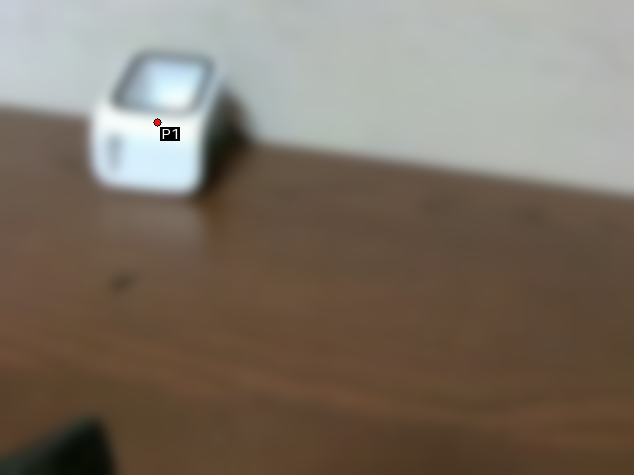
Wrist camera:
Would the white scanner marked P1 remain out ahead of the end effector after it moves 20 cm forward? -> yes
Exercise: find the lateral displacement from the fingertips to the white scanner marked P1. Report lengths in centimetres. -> left by 19.6 cm
